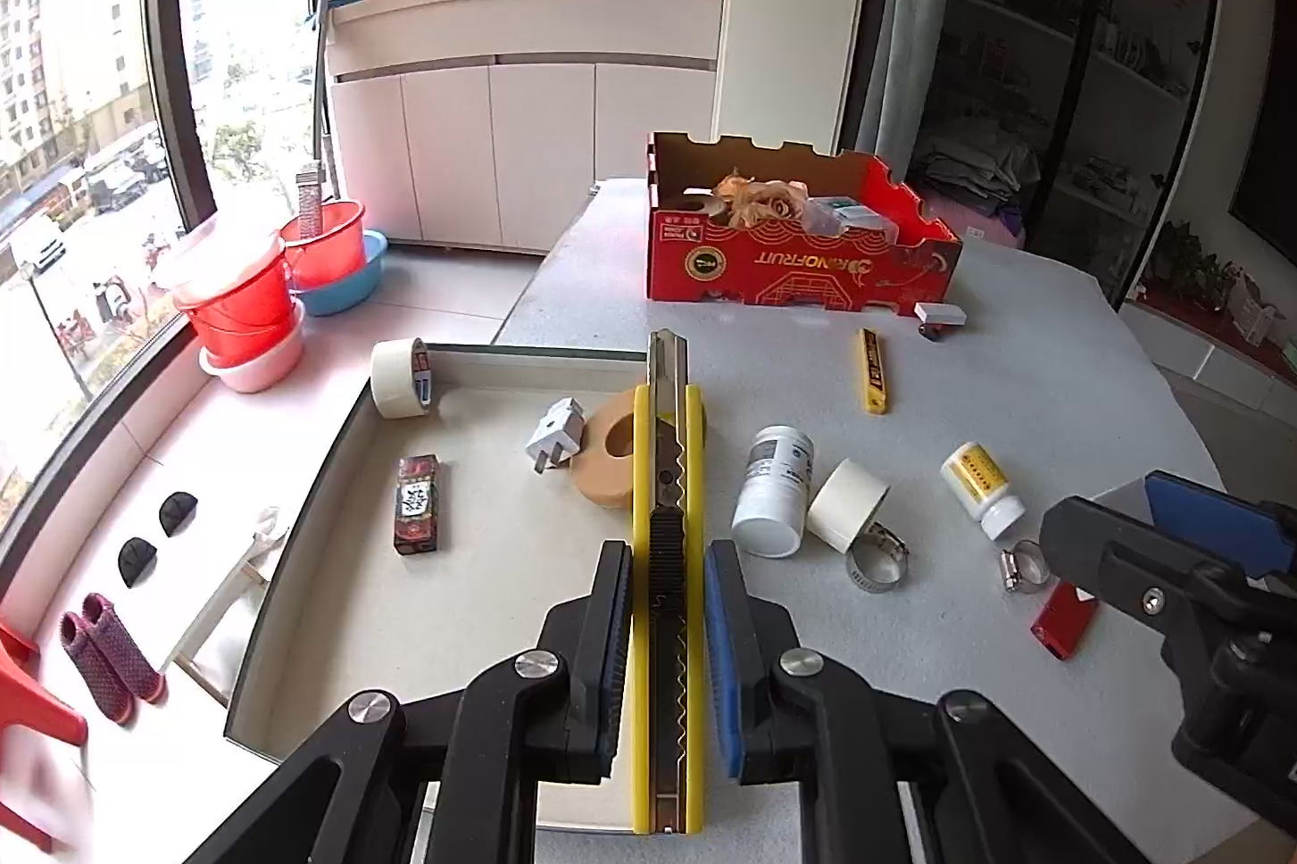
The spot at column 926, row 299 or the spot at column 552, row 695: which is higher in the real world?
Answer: spot at column 552, row 695
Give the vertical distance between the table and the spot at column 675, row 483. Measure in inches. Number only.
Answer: 6.4
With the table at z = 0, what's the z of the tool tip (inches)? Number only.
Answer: 5.7
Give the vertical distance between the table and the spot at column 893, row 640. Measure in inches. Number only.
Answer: 0.0
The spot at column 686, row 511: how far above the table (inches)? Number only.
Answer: 6.3
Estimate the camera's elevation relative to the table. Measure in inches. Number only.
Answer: 10.3
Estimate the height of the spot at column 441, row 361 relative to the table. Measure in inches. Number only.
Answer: 1.1
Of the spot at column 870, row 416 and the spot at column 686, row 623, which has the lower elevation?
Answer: spot at column 870, row 416
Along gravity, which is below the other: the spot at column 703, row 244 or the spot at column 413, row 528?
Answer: spot at column 413, row 528
